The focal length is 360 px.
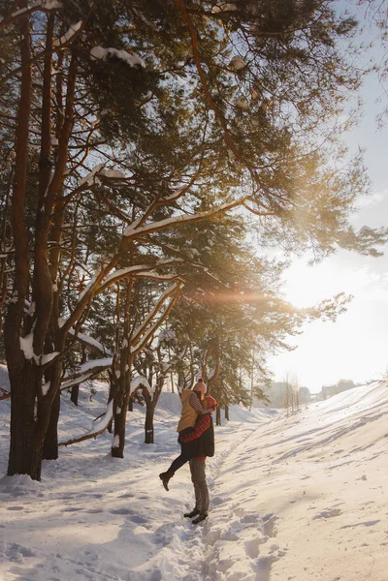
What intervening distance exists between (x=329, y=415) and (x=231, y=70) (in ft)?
51.7

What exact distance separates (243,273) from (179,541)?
19.4ft

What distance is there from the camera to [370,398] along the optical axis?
1744 cm

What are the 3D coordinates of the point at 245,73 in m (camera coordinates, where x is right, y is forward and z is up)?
(0.75, 5.19, 3.15)

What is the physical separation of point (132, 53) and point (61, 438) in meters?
13.6

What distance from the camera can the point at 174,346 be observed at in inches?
536

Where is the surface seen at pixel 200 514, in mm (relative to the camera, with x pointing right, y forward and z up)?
(85, 4812, -3010)

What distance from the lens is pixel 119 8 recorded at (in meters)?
5.09

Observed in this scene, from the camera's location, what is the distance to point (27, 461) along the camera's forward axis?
600cm

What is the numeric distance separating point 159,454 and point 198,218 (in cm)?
1000

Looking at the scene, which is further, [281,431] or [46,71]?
[281,431]

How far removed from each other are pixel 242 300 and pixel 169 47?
504 centimetres

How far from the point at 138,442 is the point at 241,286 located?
11.6 meters

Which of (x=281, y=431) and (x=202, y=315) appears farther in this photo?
(x=281, y=431)

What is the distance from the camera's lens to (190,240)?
25.9 ft

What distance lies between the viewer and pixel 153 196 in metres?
7.23

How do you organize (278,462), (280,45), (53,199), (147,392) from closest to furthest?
(280,45) < (53,199) < (278,462) < (147,392)

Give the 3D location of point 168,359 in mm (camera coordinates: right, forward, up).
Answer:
(-1240, 17328, -3347)

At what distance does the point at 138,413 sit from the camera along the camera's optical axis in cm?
3012

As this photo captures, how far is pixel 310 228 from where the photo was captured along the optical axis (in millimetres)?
6625

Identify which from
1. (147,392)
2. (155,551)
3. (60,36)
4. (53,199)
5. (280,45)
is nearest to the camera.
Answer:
(155,551)

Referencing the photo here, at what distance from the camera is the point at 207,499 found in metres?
4.98

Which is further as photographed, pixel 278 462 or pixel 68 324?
pixel 278 462
